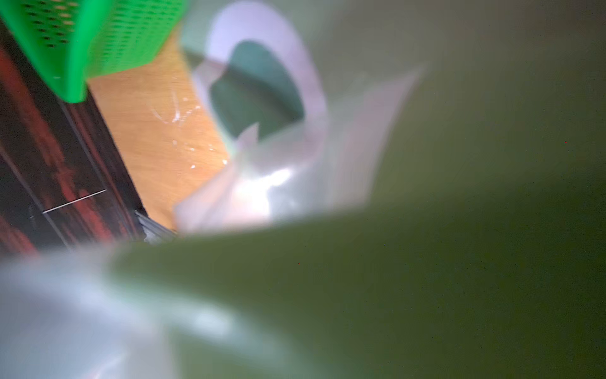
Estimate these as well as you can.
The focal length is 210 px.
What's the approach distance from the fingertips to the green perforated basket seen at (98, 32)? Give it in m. 0.111 m ahead.
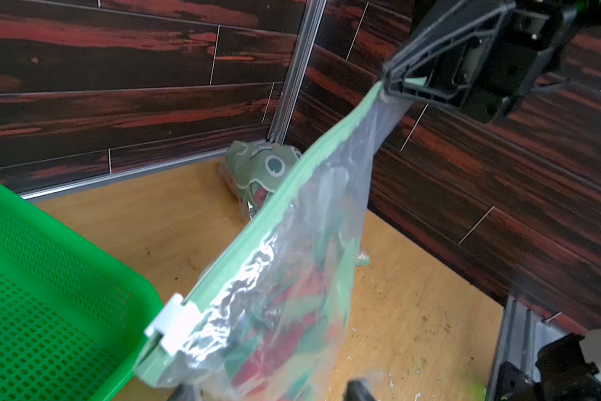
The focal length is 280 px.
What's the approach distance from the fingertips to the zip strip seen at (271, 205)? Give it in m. 0.059 m ahead.
